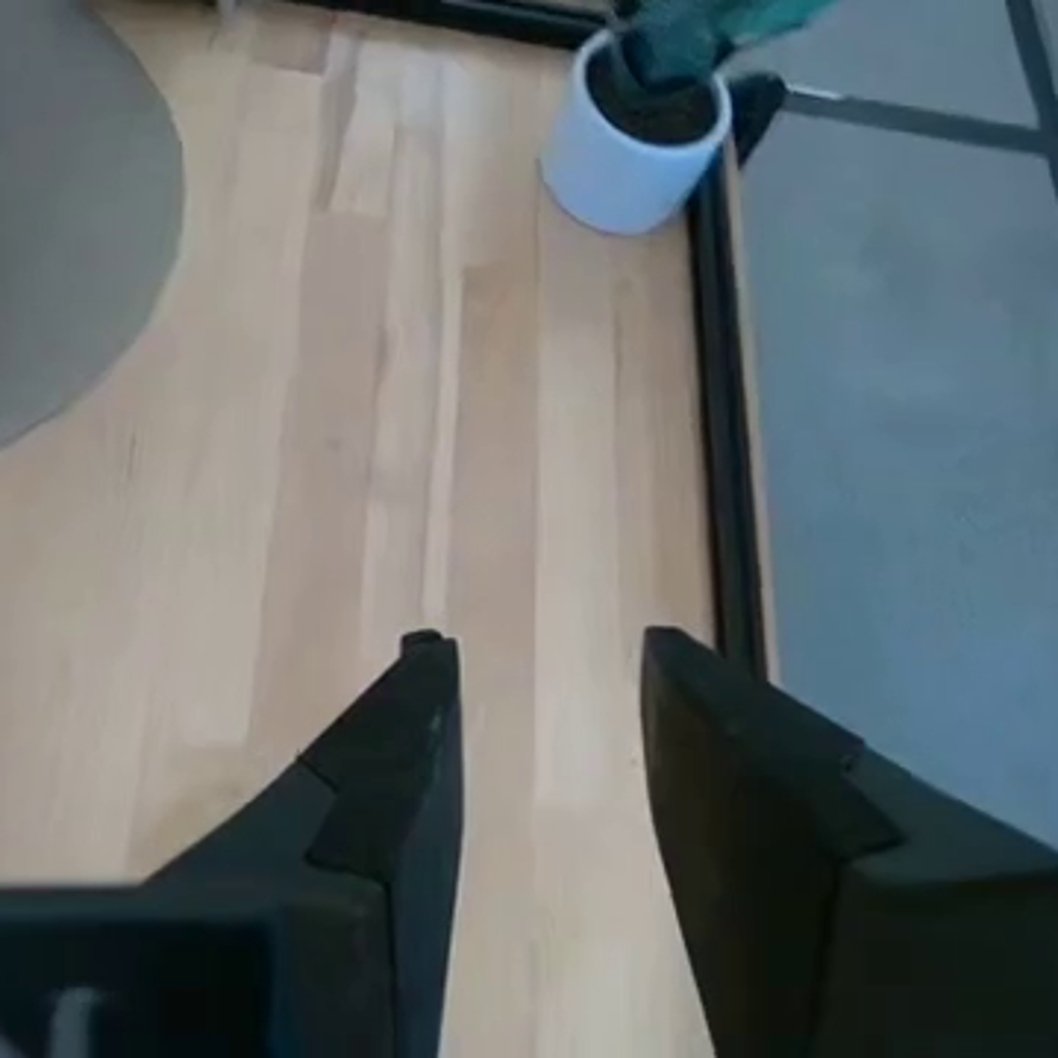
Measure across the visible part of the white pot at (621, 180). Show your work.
Actual size: about 9.2 cm
Edges: (559, 112), (703, 172)
Apparent size = sqrt((703 - 559)^2 + (172 - 112)^2) = 156 px
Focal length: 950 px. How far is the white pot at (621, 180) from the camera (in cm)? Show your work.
Depth = focal length * actual size / apparent size = 950 * 9.2 / 156 = 56.0 cm
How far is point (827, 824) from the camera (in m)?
0.064
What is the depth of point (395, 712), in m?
0.082
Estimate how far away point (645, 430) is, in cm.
54.5
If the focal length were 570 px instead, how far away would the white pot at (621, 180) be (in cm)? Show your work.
Depth = focal length * actual size / apparent size = 570 * 9.2 / 156 = 33.6 cm
